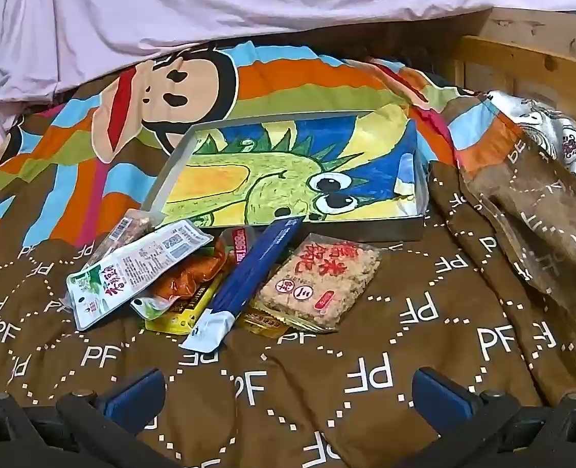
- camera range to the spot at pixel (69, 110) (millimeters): 708
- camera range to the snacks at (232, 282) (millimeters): 341
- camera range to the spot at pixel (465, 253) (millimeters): 343
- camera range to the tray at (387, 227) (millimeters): 382
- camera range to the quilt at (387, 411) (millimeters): 216
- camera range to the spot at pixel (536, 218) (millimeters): 280
